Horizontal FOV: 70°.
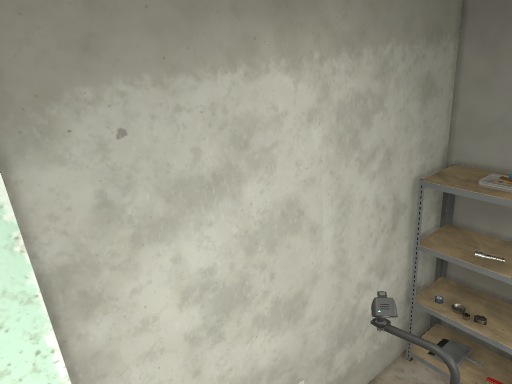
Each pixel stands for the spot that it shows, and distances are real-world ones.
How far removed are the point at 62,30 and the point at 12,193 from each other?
1.630 feet

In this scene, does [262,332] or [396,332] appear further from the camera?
[262,332]

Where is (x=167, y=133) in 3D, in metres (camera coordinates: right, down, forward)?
(-0.320, -0.212, 1.328)

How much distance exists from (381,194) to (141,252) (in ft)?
4.953

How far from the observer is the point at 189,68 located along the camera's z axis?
1.322 metres

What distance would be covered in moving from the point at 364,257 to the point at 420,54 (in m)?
1.267

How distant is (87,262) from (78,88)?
0.576 metres

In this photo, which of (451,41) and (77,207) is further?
(451,41)

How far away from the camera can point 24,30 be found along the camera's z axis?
1008mm

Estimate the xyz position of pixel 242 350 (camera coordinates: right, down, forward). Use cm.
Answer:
(-6.7, 78.9, 182.7)

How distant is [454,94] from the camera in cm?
250.9

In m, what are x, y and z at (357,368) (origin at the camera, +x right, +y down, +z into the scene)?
(0.714, 1.241, 2.581)

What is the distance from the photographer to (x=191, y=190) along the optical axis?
1.442m

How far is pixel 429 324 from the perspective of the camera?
317.7 cm

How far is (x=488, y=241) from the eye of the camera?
98.44 inches

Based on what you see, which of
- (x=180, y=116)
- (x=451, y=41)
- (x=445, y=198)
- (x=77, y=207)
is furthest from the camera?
(x=445, y=198)

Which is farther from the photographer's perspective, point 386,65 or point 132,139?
point 386,65

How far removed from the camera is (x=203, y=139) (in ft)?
4.667

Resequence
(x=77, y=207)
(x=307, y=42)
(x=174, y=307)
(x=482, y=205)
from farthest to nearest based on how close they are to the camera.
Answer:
(x=482, y=205) → (x=307, y=42) → (x=174, y=307) → (x=77, y=207)

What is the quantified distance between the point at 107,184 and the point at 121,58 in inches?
16.27

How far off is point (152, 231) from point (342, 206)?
110.3 centimetres

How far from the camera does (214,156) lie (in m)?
1.470

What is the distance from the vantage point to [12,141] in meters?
1.050
